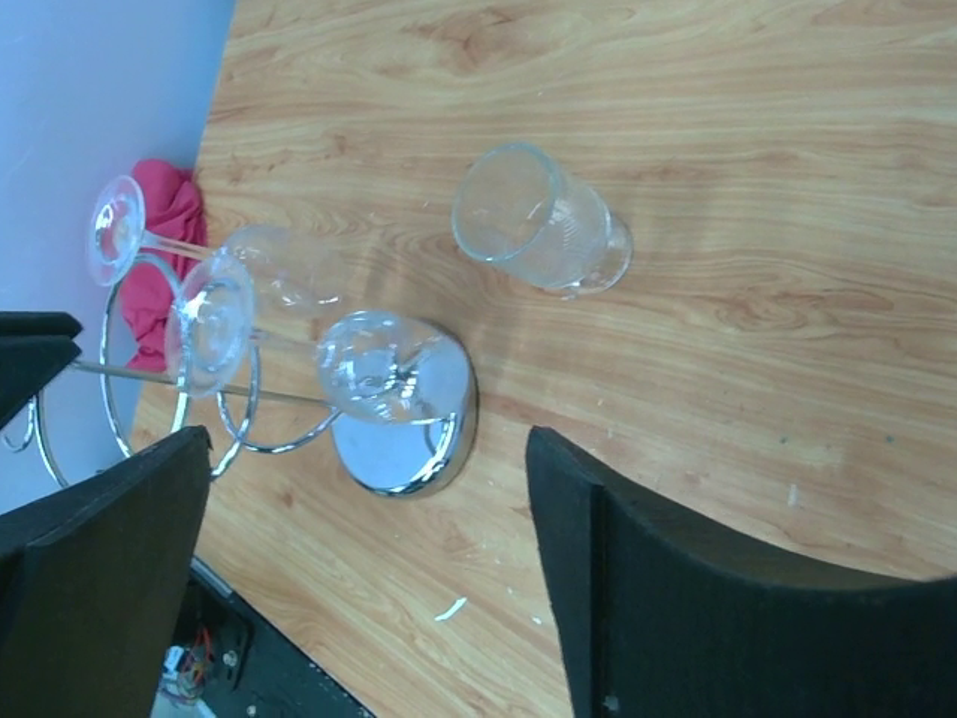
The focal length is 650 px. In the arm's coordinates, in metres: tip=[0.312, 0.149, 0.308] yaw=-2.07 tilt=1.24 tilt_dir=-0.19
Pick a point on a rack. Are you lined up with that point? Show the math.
Rack: pixel (405, 449)
Spot straight below the gripper: (724, 490)
Gap right in the image ≈ -0.215 m
Gap up in the image ≈ 0.037 m
Image right, in the arm's axes = (cos(yaw), sin(yaw)) = (cos(-2.07), sin(-2.07)) = (-0.479, -0.878)
Image up, in the arm's axes = (-sin(yaw), cos(yaw)) = (0.878, -0.479)
Move = gap right × image right + gap up × image up = -0.215 × (-0.479, -0.878) + 0.037 × (0.878, -0.479) = (0.135, 0.171) m
New position = tip + move = (0.312, 0.149) + (0.135, 0.171) = (0.447, 0.320) m
Distance to move = √(0.135² + 0.171²) = 0.218 m
Lined up (within 0.02 m)? 0.218 ≥ 0.02, so no
